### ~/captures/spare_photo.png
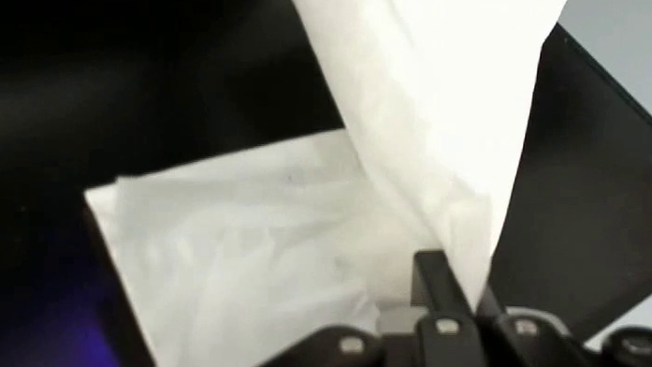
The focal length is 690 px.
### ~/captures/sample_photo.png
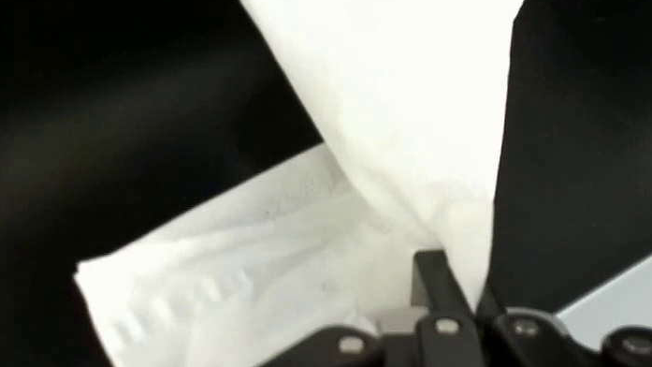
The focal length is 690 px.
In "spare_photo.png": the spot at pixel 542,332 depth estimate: 12.5 centimetres
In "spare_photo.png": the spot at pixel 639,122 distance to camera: 27.4 centimetres
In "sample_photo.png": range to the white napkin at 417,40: 17.9 centimetres
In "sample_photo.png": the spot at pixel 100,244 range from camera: 18.2 centimetres
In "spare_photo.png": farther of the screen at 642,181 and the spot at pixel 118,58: The screen at 642,181
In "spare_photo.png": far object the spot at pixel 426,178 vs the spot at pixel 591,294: The spot at pixel 591,294
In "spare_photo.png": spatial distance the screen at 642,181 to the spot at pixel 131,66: 18.1 centimetres
